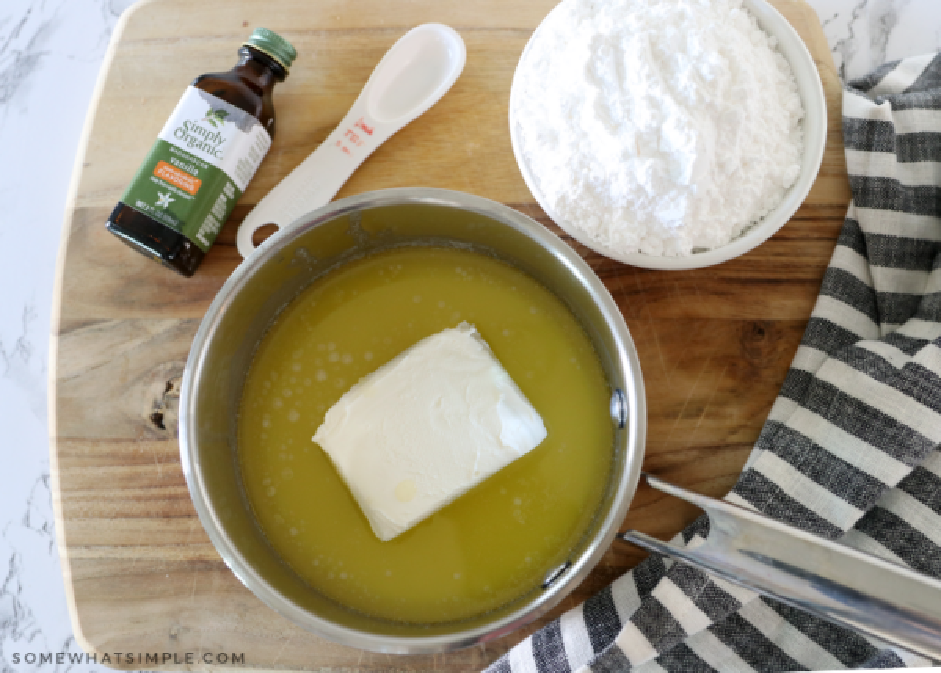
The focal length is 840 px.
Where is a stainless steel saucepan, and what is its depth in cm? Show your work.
Pixel: (297, 273)
Edge pixels: (209, 531), (576, 254)
Size in pixels = sqrt((576 - 209)^2 + (531 - 254)^2) = 460 px
Actual size ≈ 19.8 cm
Distance = focal length * actual size / size in pixels = 840 * 19.8 / 460 = 36.2 cm
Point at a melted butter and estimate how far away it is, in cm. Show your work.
Pixel: (480, 518)
Edge pixels: (361, 261), (486, 609)
Size in pixels = sqrt((486 - 361)^2 + (609 - 261)^2) = 370 px
Actual size ≈ 17.2 cm
Distance = focal length * actual size / size in pixels = 840 * 17.2 / 370 = 39.0 cm
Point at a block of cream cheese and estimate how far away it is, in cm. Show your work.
Pixel: (427, 429)
Edge pixels: (347, 483), (508, 375)
Size in pixels = sqrt((508 - 347)^2 + (483 - 375)^2) = 194 px
Actual size ≈ 8.7 cm
Distance = focal length * actual size / size in pixels = 840 * 8.7 / 194 = 37.7 cm
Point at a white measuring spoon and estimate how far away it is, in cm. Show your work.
Pixel: (366, 124)
Edge pixels: (239, 251), (457, 33)
Size in pixels = sqrt((457 - 239)^2 + (251 - 33)^2) = 308 px
Actual size ≈ 14.8 cm
Distance = focal length * actual size / size in pixels = 840 * 14.8 / 308 = 40.4 cm
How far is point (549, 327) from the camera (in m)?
0.397
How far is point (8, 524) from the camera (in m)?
0.473
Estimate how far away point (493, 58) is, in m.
0.409
